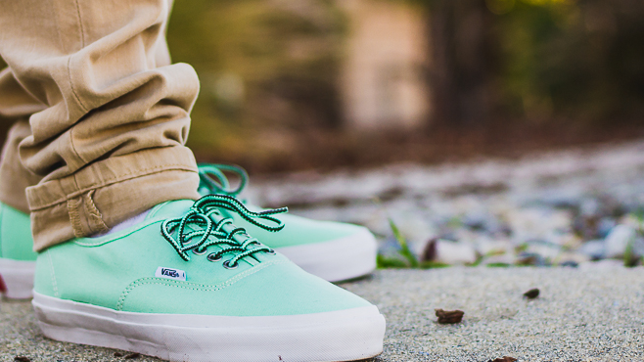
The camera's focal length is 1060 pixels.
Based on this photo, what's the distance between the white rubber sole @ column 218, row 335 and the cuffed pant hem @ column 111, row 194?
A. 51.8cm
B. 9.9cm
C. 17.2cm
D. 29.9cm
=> C
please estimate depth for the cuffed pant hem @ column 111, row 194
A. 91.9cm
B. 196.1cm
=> A
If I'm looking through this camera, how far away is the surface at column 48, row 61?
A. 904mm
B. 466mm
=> A
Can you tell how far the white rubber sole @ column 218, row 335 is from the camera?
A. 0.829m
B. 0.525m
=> A
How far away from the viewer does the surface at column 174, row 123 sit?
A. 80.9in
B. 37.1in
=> B
